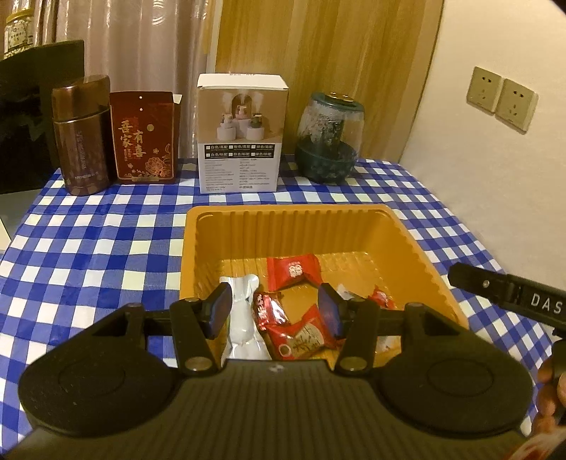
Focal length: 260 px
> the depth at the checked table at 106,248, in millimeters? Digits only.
300
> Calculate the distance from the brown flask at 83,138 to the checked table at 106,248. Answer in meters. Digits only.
0.186
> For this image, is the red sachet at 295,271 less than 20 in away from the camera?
yes
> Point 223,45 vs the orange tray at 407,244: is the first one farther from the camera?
yes
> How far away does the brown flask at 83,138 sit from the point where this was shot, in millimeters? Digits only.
320
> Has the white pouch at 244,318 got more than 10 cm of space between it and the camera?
yes
